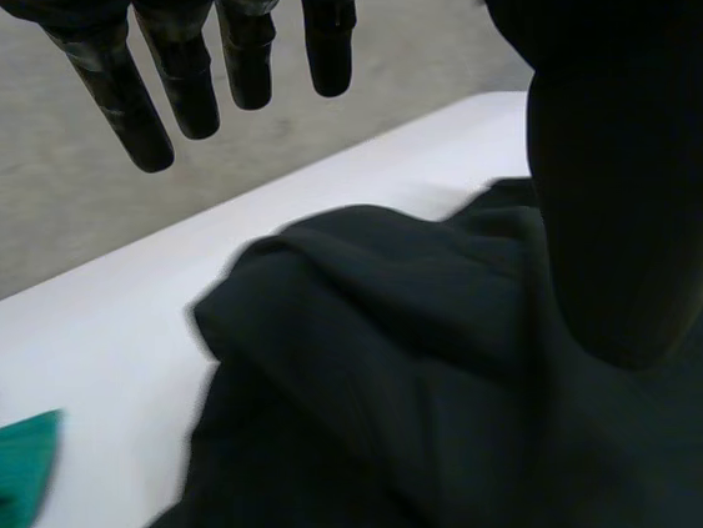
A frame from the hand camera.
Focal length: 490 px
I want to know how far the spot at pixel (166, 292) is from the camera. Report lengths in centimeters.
Looks like 51.2 centimeters.
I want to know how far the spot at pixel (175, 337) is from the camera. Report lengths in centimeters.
Looks like 42.3 centimeters.
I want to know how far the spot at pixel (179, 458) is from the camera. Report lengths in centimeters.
Looks like 29.5 centimeters.
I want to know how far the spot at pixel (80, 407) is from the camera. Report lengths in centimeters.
Looks like 36.3 centimeters.
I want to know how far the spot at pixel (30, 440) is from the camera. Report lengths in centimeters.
Looks like 32.3 centimeters.
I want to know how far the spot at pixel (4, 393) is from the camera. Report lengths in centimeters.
Looks like 40.7 centimeters.
